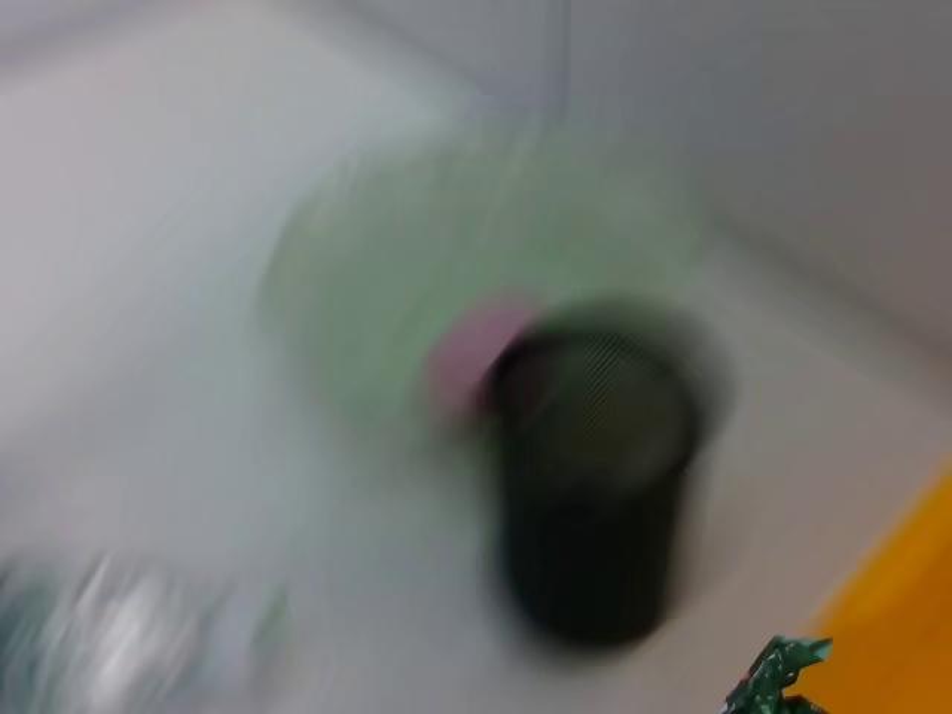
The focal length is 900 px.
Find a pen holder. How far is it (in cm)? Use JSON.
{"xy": [595, 507], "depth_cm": 31.1}
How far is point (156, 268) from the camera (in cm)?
51.3
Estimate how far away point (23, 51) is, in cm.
68.5
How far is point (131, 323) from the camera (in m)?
0.49
